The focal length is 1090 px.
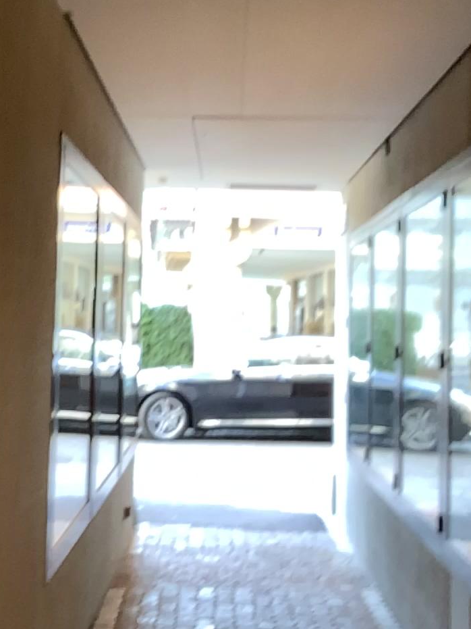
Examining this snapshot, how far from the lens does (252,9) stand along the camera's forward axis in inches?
149

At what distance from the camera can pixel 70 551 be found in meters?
4.66

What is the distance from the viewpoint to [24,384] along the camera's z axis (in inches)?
134

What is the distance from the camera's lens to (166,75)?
494 centimetres

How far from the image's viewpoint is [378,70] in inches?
184

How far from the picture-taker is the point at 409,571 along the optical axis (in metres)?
4.97

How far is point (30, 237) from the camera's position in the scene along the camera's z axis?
11.2 feet

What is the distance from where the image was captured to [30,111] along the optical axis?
3316 mm
